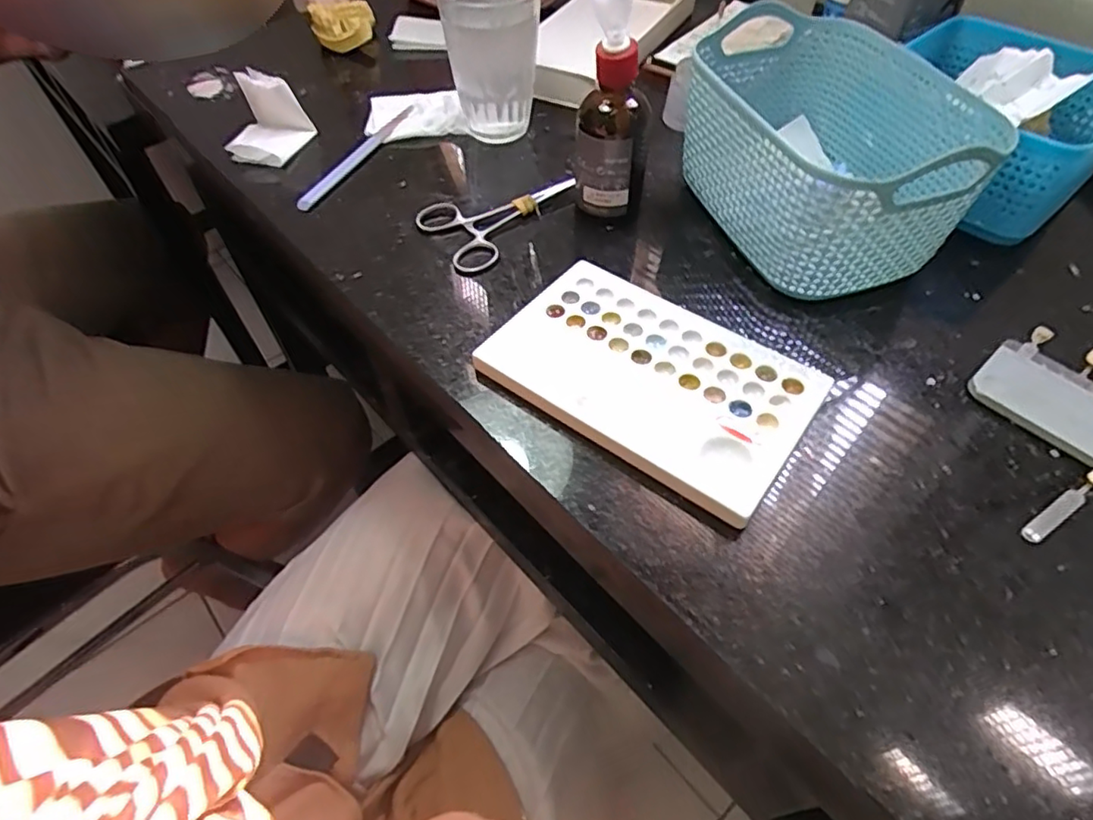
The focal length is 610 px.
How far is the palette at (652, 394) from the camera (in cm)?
30.6
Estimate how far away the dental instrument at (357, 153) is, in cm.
45.5
